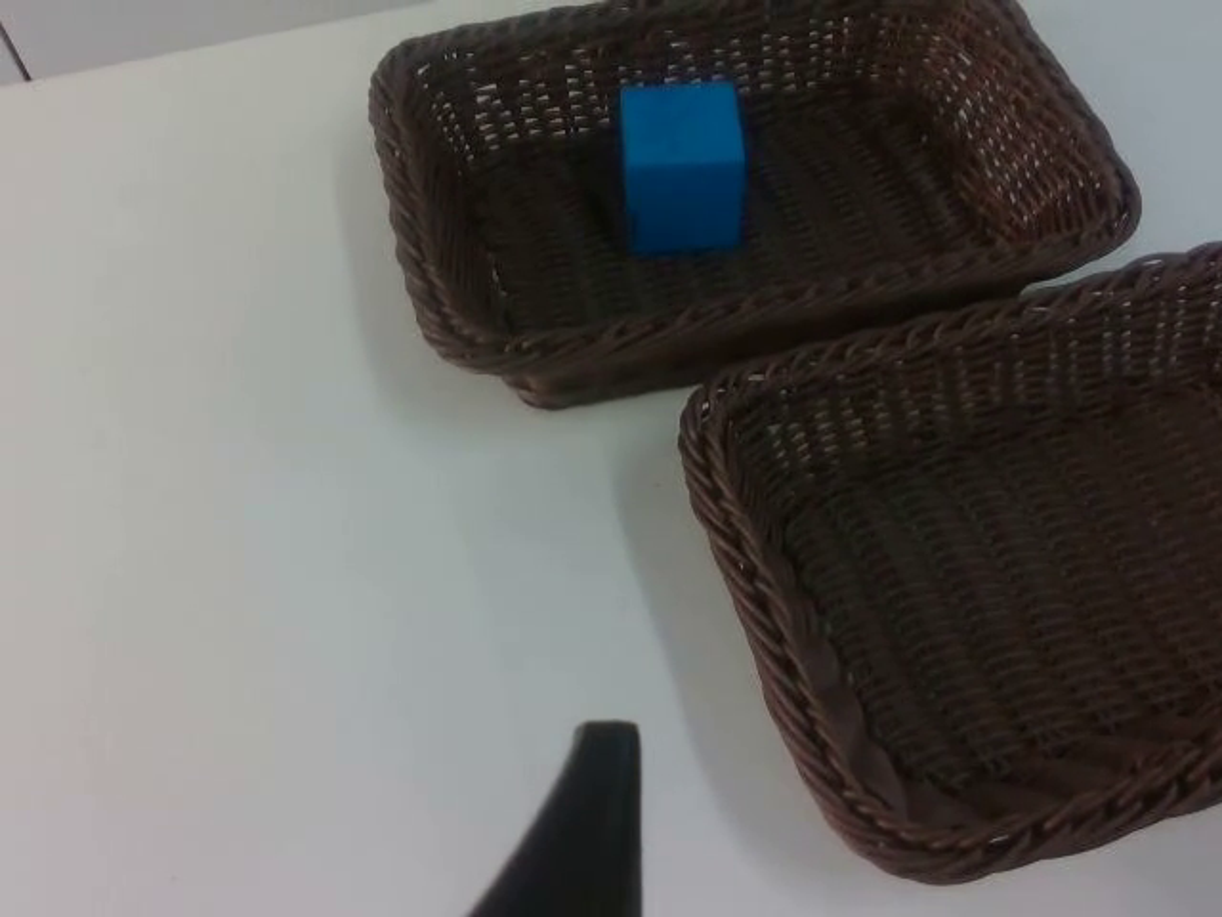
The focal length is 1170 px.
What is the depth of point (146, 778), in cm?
41.5
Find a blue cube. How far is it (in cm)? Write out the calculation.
Pixel: (684, 151)
Edge pixels: (680, 86), (690, 250)
Size in the image = sqrt((690 - 680)^2 + (250 - 86)^2) = 164 px
Actual size ≈ 6.8 cm
Depth = focal length * actual size / size in the image = 1170 * 6.8 / 164 = 48.5 cm
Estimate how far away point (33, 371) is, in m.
0.511
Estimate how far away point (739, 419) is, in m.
0.431
